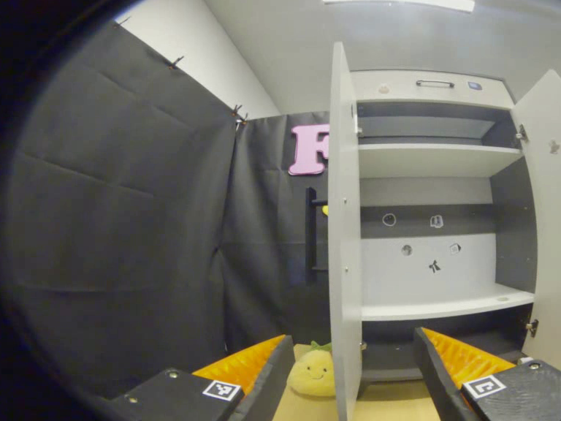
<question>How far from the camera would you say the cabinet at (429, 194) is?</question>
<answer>I'd estimate 21.1 cm.</answer>
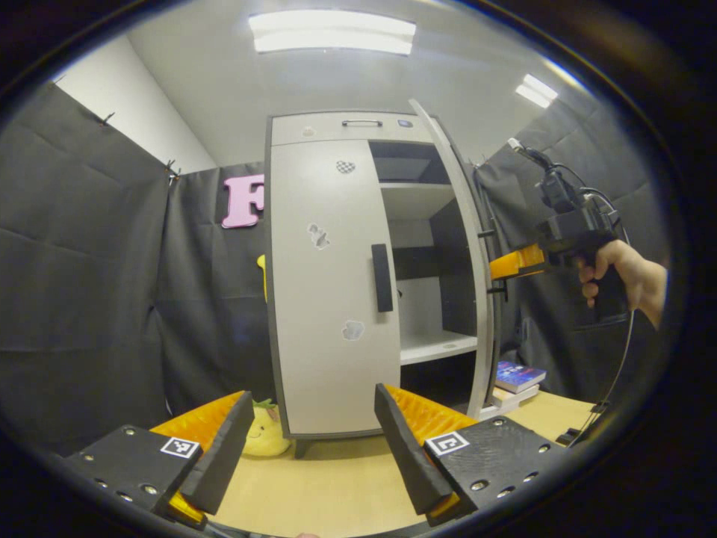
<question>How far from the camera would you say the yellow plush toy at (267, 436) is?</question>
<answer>I'd estimate 45.2 cm.</answer>
